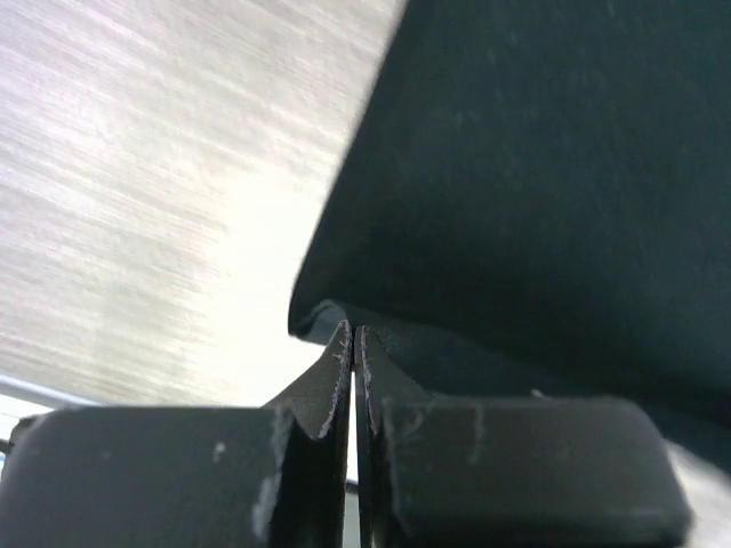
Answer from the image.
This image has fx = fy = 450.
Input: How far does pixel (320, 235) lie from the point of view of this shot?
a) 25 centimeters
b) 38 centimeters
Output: a) 25 centimeters
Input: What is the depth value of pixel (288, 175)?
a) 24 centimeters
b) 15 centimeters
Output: a) 24 centimeters
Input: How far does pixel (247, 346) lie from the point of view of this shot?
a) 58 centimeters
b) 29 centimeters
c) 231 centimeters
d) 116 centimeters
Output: b) 29 centimeters
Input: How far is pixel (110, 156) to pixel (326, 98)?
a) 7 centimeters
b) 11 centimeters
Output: b) 11 centimeters
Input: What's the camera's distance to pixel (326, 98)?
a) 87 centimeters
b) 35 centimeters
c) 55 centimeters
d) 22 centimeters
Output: d) 22 centimeters
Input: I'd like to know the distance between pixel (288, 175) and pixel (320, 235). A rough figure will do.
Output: 4 centimeters
